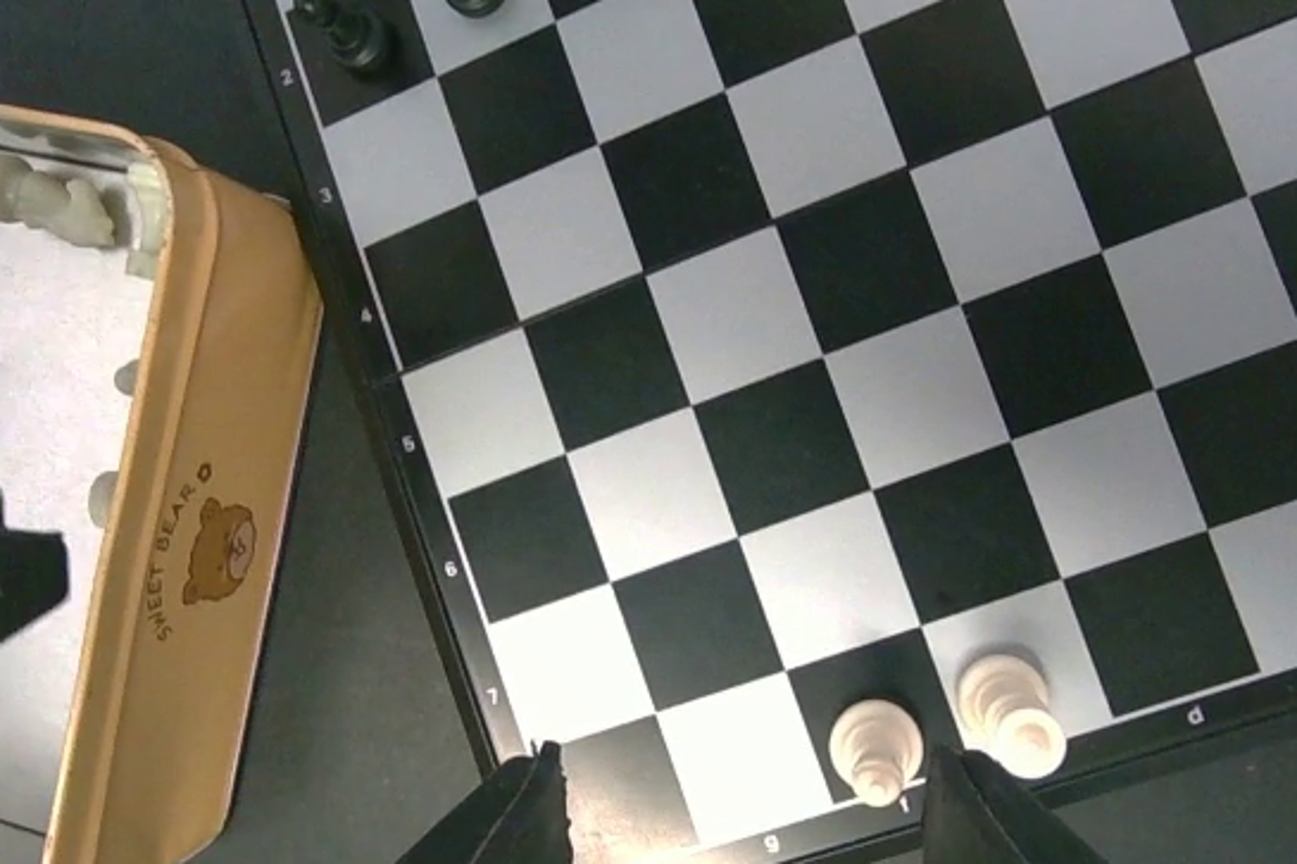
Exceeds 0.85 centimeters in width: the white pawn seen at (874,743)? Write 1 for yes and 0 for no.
1
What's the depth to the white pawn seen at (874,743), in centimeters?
19.2 centimeters.
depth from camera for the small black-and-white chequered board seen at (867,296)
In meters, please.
0.206 meters.
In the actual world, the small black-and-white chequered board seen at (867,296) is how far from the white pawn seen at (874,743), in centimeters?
9.6 centimeters.
